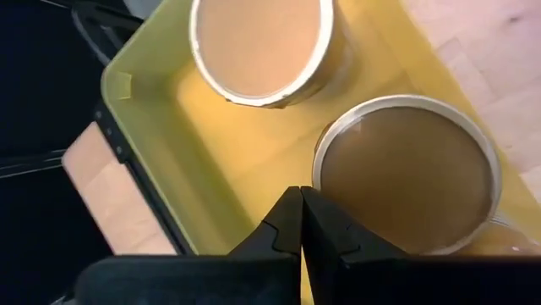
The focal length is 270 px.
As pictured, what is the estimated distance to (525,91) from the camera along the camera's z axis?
0.159 meters

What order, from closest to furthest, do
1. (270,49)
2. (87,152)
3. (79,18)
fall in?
(270,49) → (79,18) → (87,152)

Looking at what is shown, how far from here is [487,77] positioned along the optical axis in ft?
0.540

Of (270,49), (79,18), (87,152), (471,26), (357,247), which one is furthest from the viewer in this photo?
(87,152)

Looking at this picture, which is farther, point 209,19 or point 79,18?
point 79,18

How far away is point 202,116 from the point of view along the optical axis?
0.809ft

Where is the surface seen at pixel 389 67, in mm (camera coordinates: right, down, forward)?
(79, -59, 184)

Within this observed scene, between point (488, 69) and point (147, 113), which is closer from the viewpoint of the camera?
point (488, 69)

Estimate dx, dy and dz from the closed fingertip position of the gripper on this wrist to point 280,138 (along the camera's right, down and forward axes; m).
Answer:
(-0.004, -0.033, 0.113)

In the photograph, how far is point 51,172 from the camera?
2.498ft

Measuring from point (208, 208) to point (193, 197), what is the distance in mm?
16

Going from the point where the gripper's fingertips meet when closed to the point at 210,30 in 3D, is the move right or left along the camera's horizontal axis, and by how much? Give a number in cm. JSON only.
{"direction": "left", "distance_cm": 3.4}

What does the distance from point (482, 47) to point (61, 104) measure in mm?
1000

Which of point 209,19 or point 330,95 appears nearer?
point 209,19

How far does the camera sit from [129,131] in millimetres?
199

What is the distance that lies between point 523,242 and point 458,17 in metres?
0.147

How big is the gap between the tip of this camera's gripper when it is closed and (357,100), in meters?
0.115

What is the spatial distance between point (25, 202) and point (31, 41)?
1.549 ft

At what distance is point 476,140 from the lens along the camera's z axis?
0.088 metres

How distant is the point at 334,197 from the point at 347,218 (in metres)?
0.024

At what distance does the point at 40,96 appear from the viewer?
76.6 centimetres

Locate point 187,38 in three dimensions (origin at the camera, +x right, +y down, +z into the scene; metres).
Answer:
(-0.064, -0.087, 0.204)

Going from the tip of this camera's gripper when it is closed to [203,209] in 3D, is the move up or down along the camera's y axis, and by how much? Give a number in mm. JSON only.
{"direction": "down", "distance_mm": 24}

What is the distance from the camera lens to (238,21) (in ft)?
0.323

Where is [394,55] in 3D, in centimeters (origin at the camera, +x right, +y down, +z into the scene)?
(8.1, -6.6, 18.2)

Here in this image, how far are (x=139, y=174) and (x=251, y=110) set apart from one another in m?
0.127

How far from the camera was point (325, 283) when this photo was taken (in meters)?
0.070
